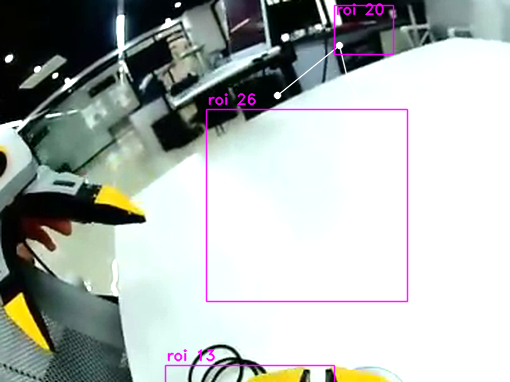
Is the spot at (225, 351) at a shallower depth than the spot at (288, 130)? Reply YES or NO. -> YES.
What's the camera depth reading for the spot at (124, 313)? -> 260 mm.
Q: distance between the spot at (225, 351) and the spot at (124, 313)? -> 141 mm.
